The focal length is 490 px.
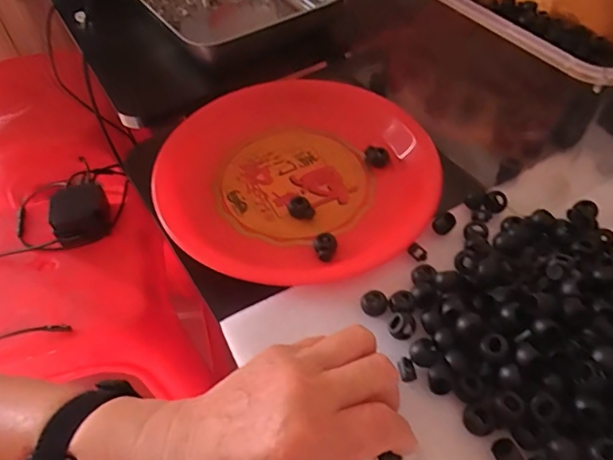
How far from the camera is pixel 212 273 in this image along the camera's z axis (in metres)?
0.35

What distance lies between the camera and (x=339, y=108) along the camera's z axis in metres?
0.45

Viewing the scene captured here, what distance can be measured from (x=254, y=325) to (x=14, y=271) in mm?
563

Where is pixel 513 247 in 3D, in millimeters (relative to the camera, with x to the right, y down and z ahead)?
(143, 12, 337)

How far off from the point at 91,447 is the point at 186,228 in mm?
171

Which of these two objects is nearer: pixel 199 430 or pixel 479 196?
pixel 199 430

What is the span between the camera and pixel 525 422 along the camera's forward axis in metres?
0.27

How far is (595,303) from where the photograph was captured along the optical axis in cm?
28.6

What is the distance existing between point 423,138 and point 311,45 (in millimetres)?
227

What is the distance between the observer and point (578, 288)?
291 millimetres

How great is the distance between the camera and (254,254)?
367mm

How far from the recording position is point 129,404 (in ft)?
0.87

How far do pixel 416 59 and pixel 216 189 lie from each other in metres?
0.26

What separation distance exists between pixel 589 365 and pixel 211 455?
0.20 m

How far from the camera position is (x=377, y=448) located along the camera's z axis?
0.23 metres

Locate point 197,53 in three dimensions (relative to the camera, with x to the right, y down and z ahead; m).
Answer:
(-0.112, -0.181, 0.502)

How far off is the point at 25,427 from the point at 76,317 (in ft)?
1.41

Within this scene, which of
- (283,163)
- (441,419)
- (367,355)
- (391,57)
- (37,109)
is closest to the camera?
(367,355)

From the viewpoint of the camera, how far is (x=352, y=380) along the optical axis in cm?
24.6

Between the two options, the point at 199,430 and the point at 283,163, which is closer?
the point at 199,430

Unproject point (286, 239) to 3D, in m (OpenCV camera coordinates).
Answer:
(-0.015, 0.007, 0.387)

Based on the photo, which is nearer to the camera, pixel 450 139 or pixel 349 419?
pixel 349 419

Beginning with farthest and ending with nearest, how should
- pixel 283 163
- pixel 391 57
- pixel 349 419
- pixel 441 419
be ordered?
1. pixel 391 57
2. pixel 283 163
3. pixel 441 419
4. pixel 349 419
